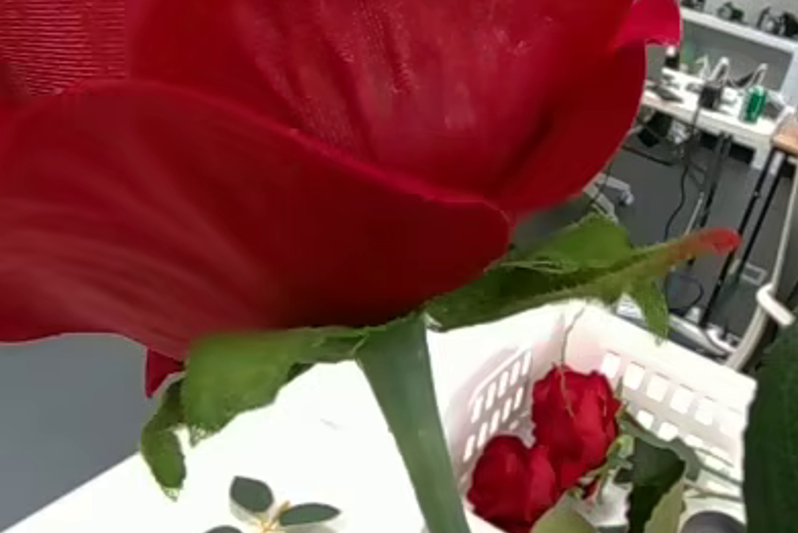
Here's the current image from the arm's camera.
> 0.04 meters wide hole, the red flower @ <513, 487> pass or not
no
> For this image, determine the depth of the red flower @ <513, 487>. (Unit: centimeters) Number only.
61.1
